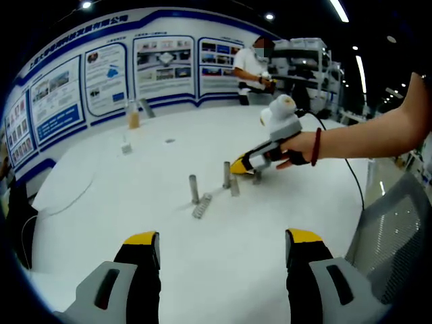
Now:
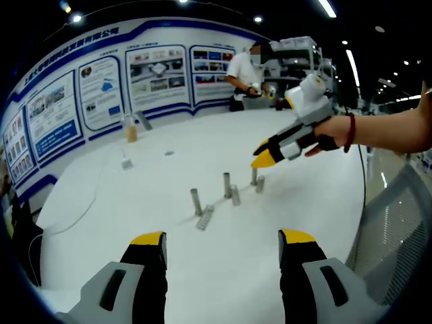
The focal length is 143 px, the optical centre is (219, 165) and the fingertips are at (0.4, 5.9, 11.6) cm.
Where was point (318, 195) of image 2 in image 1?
[317, 194]
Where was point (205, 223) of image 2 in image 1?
[202, 211]
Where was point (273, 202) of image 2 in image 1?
[271, 197]
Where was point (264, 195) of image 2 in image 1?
[263, 189]
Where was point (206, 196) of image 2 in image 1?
[204, 183]
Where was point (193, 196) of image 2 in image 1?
[191, 183]
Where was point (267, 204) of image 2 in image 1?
[266, 198]
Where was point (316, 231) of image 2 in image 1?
[318, 229]
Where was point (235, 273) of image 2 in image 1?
[231, 265]
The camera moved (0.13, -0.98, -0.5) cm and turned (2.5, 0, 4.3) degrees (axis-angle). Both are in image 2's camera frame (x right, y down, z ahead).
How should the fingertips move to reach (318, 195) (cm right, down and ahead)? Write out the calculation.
Same point in image 1: (317, 194)
Lens distortion: too large to triangulate
Depth by eye ≈ 26.6 cm
Right of the camera ≈ 22.8 cm
Down from the camera ≈ 6.9 cm
Offset = (right, down, depth) − fingertips = (22.8, 6.9, 26.6) − (0.4, 5.9, 11.6) = (22.4, 1.0, 15.0) cm
If I closed now, would that point be between the fingertips? no
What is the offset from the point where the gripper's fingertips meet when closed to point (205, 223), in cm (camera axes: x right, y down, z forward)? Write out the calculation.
Same point in image 1: (202, 211)
Lens distortion: small
With the camera's turn undone = (202, 211) rotated by (-2.5, 0, -4.3) degrees = (206, 219)
Shift in y = 219 − 223 = -4 px, too small to triangulate
Depth by eye ≈ 24.0 cm
Right of the camera ≈ -2.5 cm
Down from the camera ≈ 10.2 cm
Offset = (right, down, depth) − fingertips = (-2.5, 10.2, 24.0) − (0.4, 5.9, 11.6) = (-2.9, 4.3, 12.4) cm
If I closed now, would that point be between the fingertips? no
